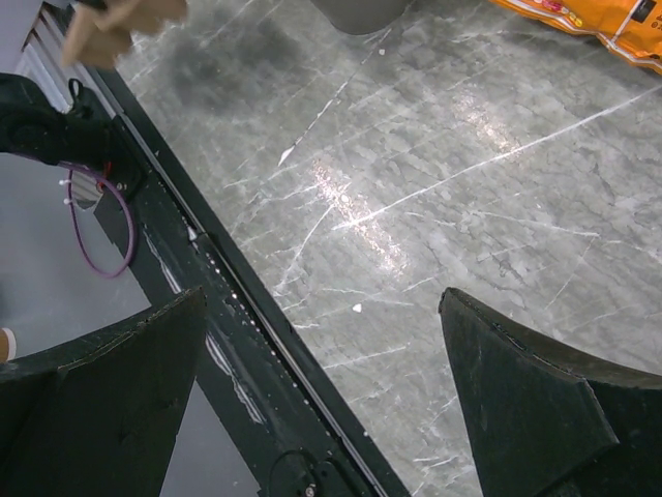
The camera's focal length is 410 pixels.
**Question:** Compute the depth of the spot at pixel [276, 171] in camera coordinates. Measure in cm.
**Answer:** Approximately 44.1 centimetres.

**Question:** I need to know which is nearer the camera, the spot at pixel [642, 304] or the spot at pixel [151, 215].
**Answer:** The spot at pixel [642, 304].

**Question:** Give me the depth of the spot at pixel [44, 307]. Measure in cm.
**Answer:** Approximately 65.3 centimetres.

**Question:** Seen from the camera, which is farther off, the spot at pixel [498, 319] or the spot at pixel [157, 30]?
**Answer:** The spot at pixel [157, 30].

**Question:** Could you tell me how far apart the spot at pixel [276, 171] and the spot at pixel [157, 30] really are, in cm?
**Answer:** Approximately 17.0 centimetres.

